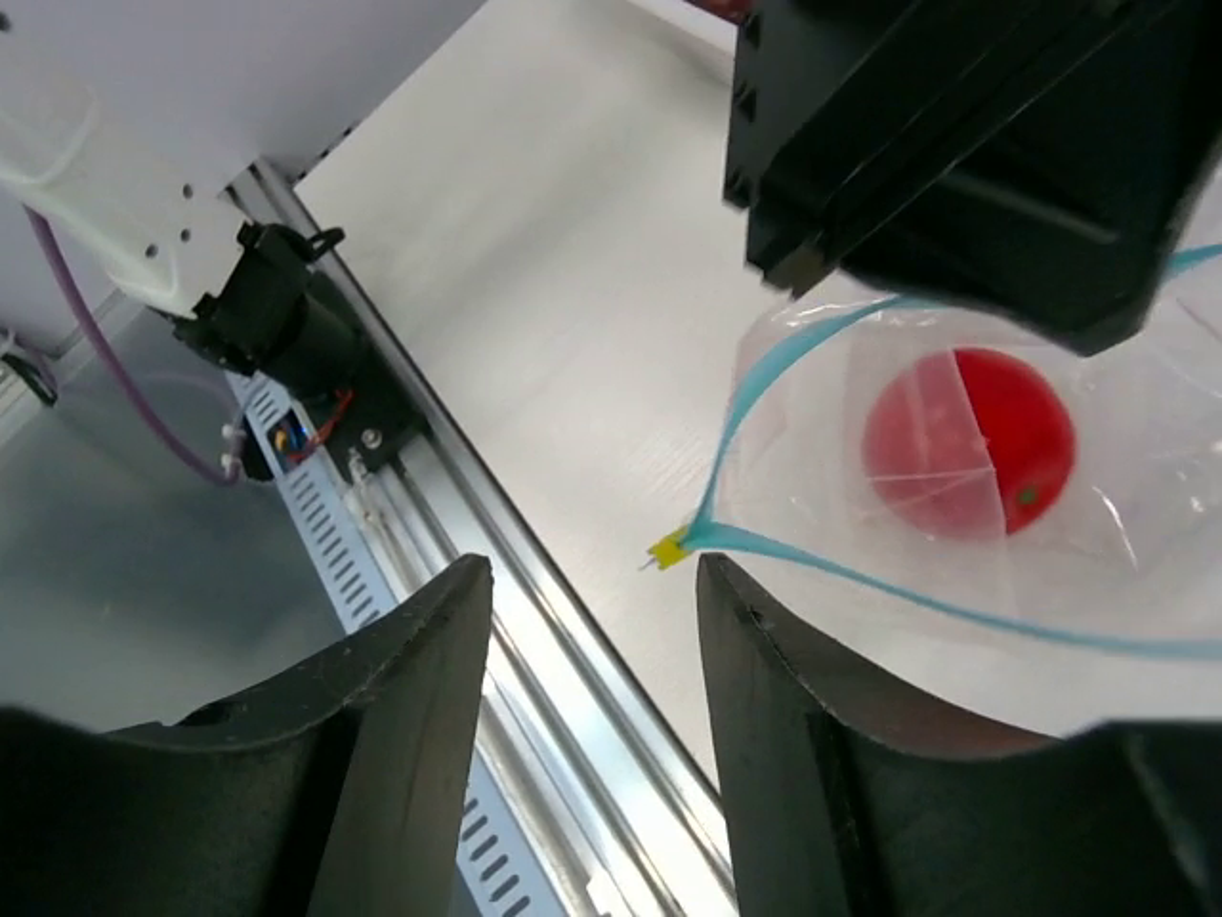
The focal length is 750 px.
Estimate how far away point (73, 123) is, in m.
0.33
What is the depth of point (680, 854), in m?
0.34
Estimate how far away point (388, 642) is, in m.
0.10
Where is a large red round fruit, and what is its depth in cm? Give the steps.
Position in the image: (923, 447)
Opposite edges: (899, 376), (1040, 517)
Size in the image = √((1040 - 899)² + (517 - 376)²) = 199 px
True size ≈ 8.9 cm
Distance = focal length × true size / size in the image = 750 × 8.9 / 199 = 33.5 cm
